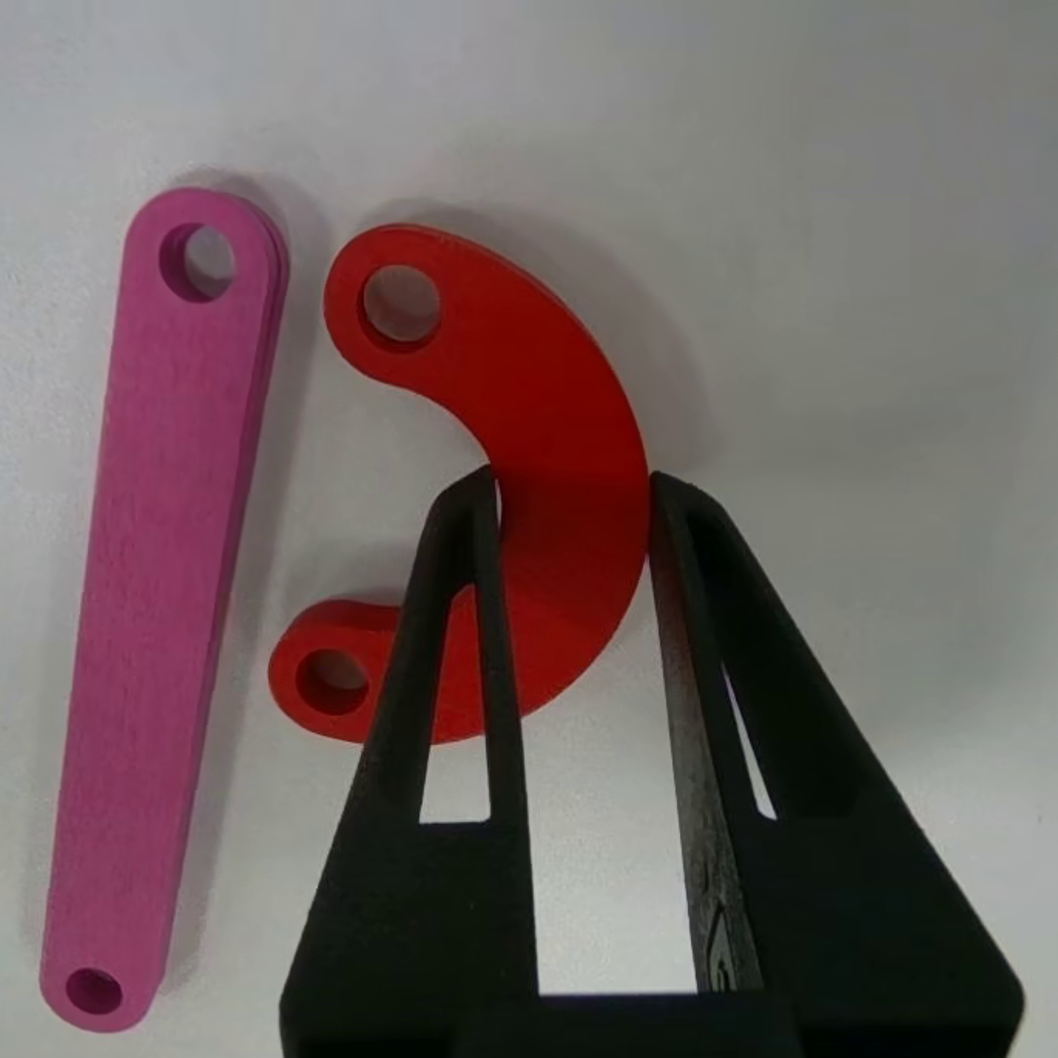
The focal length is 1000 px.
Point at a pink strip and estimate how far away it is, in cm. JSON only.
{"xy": [196, 341], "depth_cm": 12.1}
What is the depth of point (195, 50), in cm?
11.8
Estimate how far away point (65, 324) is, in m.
0.128
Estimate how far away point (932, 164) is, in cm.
11.6
